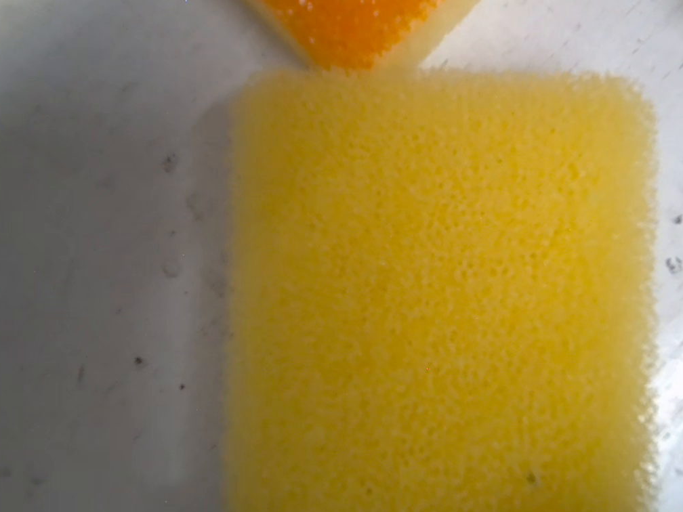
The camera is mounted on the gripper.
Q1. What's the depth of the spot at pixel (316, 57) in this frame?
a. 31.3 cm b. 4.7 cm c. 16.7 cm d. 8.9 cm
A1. d

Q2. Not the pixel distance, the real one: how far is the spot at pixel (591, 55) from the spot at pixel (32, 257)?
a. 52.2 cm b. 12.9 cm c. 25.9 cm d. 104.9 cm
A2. b

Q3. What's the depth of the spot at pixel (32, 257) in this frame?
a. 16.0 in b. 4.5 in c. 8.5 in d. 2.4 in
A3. b

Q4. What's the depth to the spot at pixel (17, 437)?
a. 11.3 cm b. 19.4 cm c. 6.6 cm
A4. a

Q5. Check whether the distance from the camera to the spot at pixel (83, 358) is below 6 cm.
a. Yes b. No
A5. b

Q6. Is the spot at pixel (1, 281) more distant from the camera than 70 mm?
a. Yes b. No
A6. a

